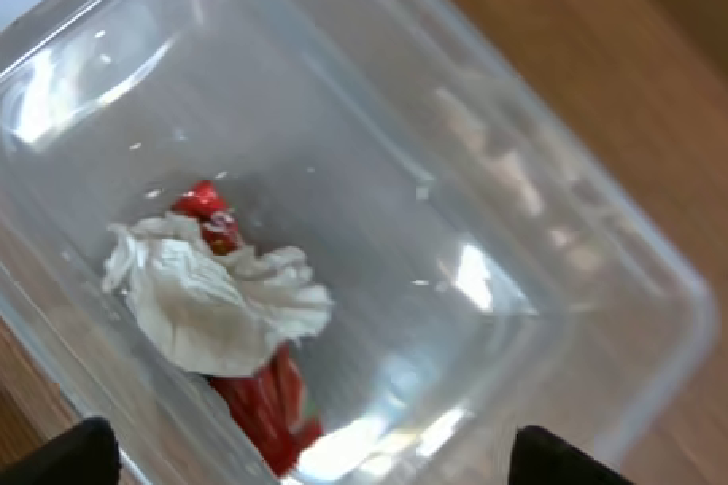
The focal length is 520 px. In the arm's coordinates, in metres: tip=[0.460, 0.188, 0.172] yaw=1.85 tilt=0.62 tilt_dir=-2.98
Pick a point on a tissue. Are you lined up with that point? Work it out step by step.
Tissue: at (210, 301)
Going straight down, the gripper lands at: (289, 386)
Gap right in the picture ≈ -0.034 m
Gap up in the picture ≈ 0.037 m
Picture right, in the arm's axes = (cos(yaw), sin(yaw)) = (cos(1.85), sin(1.85)) = (-0.276, 0.961)
Picture up, in the arm's axes = (-sin(yaw), cos(yaw)) = (-0.961, -0.276)
Move = gap right · picture right + gap up · picture up = -0.034 · (-0.276, 0.961) + 0.037 · (-0.961, -0.276) = (-0.026, -0.043) m
New position = tip + move = (0.460, 0.188) + (-0.026, -0.043) = (0.434, 0.145) m
Distance to move = √((-0.026)² + (-0.043)²) = 0.050 m
Lined up (within 0.02 m)? 0.050 ≥ 0.02, so no
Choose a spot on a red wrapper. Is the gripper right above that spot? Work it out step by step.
Red wrapper: at (267, 414)
Going straight down, the gripper lands at: (289, 386)
Gap right in the picture ≈ -0.010 m
Gap up in the picture ≈ -0.012 m
Picture right, in the arm's axes = (cos(yaw), sin(yaw)) = (cos(1.85), sin(1.85)) = (-0.276, 0.961)
Picture up, in the arm's axes = (-sin(yaw), cos(yaw)) = (-0.961, -0.276)
Move = gap right · picture right + gap up · picture up = -0.010 · (-0.276, 0.961) + (-0.012) · (-0.961, -0.276) = (0.014, -0.006) m
New position = tip + move = (0.460, 0.188) + (0.014, -0.006) = (0.474, 0.182) m
Distance to move = √(0.014² + (-0.006)²) = 0.015 m
Lined up (within 0.02 m)? 0.015 < 0.02, so yes
